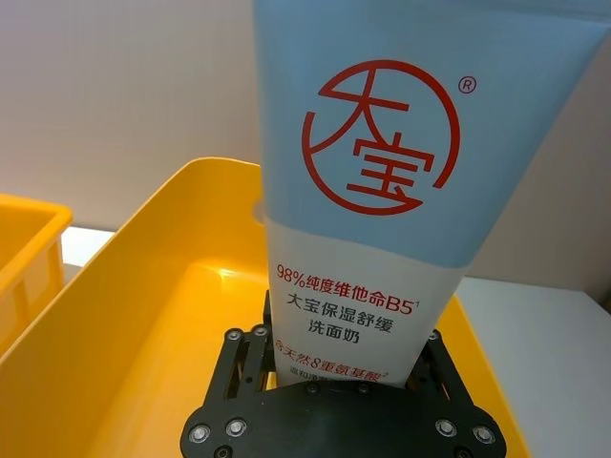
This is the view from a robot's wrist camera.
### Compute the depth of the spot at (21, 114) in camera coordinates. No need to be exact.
It's roughly 13 inches from the lens.

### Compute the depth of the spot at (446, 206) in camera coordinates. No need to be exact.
It's roughly 4 inches from the lens.

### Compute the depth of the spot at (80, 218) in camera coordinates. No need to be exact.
It's roughly 16 inches from the lens.

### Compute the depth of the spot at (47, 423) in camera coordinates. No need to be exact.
It's roughly 7 inches from the lens.

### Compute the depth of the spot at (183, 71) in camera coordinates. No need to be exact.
It's roughly 13 inches from the lens.

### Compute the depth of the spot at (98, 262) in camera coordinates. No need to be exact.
It's roughly 8 inches from the lens.

